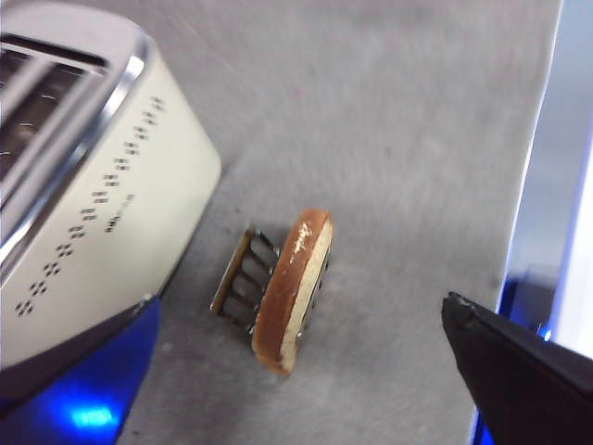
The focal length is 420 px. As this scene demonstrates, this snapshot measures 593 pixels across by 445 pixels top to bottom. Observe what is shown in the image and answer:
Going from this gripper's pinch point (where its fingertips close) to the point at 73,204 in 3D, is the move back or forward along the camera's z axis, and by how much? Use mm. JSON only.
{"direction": "forward", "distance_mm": 143}

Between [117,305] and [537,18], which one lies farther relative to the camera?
[537,18]

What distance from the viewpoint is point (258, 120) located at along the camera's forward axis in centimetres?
47.9

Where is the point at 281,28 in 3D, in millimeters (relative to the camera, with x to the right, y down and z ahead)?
(-28, -248, 538)

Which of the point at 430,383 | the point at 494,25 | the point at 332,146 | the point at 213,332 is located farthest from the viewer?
the point at 494,25

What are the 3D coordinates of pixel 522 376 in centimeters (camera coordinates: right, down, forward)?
(4.1, 2.9, 7.8)

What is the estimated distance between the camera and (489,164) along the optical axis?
0.407 m

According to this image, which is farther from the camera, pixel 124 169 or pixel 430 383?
pixel 430 383

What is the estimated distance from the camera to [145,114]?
302 mm

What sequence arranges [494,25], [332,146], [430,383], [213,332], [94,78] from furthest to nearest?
[494,25] > [332,146] > [213,332] > [430,383] > [94,78]

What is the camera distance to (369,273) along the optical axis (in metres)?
0.384

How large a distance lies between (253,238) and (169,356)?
132 mm

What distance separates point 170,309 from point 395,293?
212 mm

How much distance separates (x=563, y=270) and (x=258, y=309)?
27.0 centimetres

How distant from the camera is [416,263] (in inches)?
14.98

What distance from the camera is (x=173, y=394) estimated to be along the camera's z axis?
0.368 metres

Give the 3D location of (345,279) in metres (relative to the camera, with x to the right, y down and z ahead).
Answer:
(0.038, 0.052, 0.385)

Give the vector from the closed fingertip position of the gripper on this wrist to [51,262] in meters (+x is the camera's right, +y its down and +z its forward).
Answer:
(-0.159, -0.005, 0.143)

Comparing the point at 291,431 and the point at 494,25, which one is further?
the point at 494,25

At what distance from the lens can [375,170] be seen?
427 mm

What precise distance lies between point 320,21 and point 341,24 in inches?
1.11

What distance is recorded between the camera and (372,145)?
0.440 m

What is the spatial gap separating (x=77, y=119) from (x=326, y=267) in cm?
23.2

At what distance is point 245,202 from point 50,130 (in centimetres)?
19.8

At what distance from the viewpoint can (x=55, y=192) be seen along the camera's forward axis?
255 millimetres

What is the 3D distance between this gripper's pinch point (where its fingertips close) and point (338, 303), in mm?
260

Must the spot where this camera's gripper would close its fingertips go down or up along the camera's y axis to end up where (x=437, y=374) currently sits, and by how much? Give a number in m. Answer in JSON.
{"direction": "down", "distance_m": 0.093}
